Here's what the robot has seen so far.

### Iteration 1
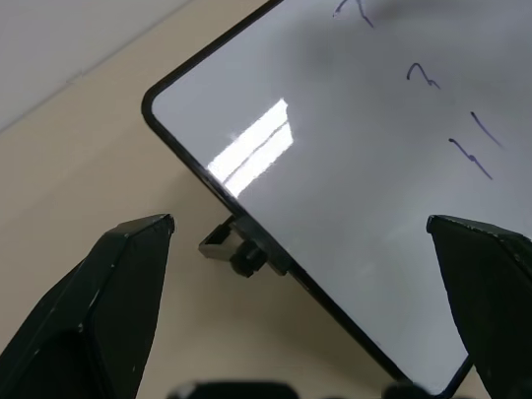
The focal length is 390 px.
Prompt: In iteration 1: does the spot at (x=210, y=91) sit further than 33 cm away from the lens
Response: no

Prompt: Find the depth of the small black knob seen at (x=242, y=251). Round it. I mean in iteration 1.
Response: around 14 cm


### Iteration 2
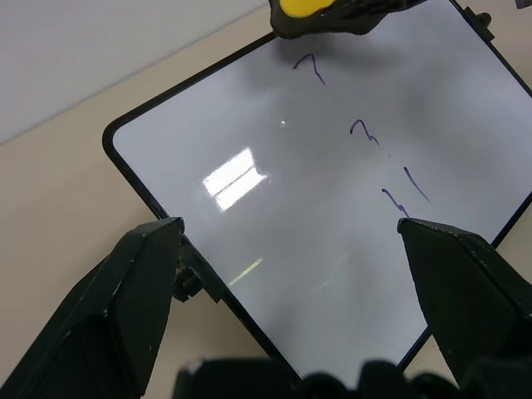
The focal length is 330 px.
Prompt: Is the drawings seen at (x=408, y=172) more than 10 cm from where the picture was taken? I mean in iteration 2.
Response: yes

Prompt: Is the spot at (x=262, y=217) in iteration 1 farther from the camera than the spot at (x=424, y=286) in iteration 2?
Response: yes


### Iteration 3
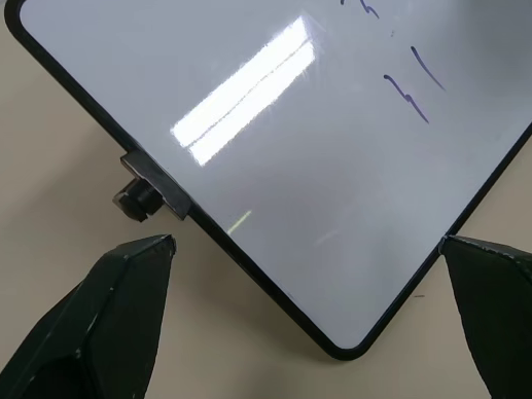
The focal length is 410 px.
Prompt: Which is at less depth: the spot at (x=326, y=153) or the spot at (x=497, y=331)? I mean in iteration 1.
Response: the spot at (x=497, y=331)

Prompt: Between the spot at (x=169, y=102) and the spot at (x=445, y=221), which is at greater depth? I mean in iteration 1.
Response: the spot at (x=169, y=102)

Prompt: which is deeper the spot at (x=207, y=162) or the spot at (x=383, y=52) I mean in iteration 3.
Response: the spot at (x=383, y=52)

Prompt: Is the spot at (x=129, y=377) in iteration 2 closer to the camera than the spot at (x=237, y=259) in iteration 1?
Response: yes

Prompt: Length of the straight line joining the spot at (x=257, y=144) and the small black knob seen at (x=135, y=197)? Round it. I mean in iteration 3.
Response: around 4 cm

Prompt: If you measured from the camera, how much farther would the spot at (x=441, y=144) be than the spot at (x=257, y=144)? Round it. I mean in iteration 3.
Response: around 2 cm

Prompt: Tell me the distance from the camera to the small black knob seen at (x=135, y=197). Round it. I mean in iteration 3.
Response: around 13 cm

